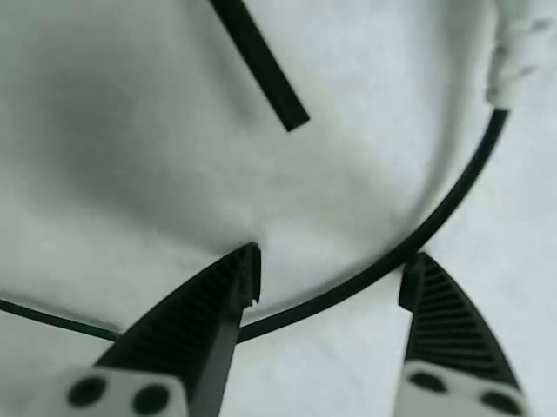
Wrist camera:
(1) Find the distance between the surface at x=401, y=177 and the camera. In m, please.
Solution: 0.096 m
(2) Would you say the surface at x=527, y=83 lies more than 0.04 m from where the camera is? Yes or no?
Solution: yes
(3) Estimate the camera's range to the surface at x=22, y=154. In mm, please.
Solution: 104 mm
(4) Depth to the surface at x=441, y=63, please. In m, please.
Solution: 0.079 m
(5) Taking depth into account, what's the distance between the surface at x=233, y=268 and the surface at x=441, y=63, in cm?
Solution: 7.1 cm
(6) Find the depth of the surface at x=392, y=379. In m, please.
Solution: 0.150 m
